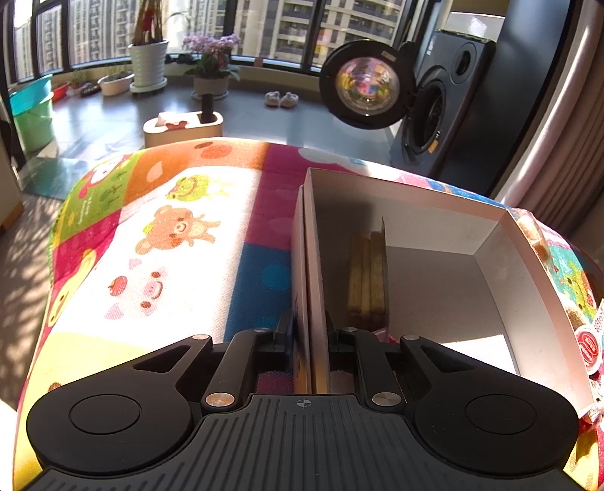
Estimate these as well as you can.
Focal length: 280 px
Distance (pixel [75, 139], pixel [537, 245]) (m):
2.08
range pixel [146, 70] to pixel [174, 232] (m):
2.18
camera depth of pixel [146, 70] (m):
1.57
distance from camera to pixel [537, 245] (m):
0.26
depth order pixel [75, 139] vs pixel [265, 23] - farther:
pixel [265, 23]
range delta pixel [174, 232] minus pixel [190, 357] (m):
0.14
